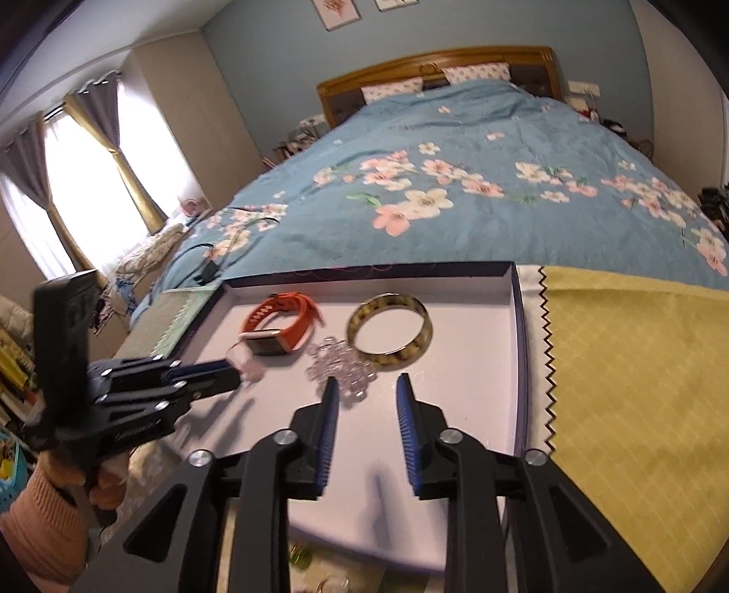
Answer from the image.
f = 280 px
please estimate depth for the spot at pixel (x=276, y=475)
a) 2.4 inches
b) 0.5 inches
c) 1.1 inches
d) 5.0 inches
a)

How far does the camera sit from the spot at pixel (x=579, y=337)?
a) 3.4 inches
b) 5.8 inches
b)

Is the gap between the camera and the spot at pixel (x=280, y=468) smaller than 5 inches?
a) Yes
b) No
a)

What's the length of the vector from the spot at pixel (x=345, y=542) to the spot at pixel (x=169, y=223)?
a) 212.4 inches
b) 107.9 inches
b)

